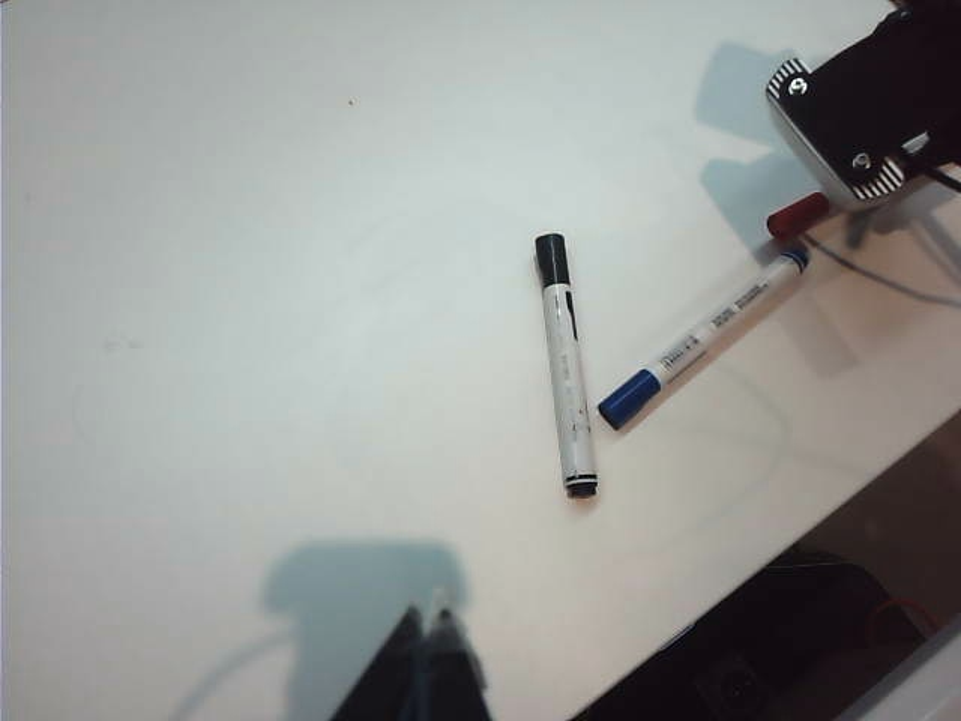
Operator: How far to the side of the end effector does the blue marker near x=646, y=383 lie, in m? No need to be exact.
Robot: Approximately 0.09 m right.
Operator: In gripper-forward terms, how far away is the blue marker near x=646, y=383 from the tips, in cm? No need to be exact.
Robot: That'd be 24 cm.
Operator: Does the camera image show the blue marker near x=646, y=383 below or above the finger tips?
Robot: In the camera image, the blue marker near x=646, y=383 is above the finger tips.
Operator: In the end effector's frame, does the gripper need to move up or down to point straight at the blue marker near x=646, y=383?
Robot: It's down in the gripper's frame.
